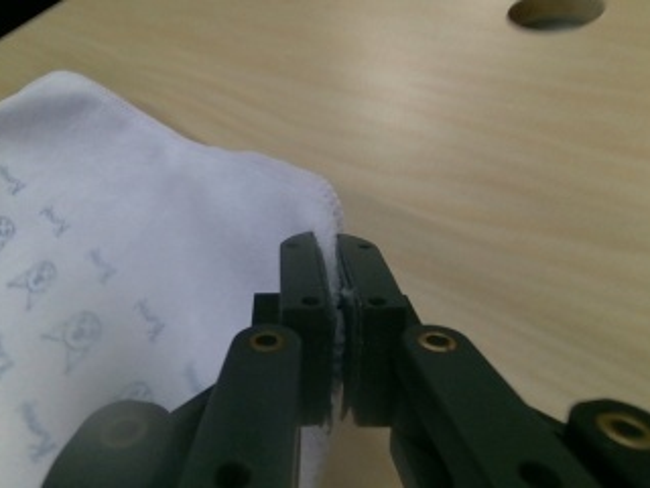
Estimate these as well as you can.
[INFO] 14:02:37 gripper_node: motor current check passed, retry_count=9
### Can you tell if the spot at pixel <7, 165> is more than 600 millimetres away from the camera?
No

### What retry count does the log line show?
9

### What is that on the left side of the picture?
A white cloth with blue-grey prints

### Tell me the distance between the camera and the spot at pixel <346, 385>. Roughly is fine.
86 millimetres

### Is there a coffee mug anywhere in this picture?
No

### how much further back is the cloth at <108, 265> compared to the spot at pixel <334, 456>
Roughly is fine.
57 millimetres

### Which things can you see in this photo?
Gripper, printed cloth, wooden surface with a hole

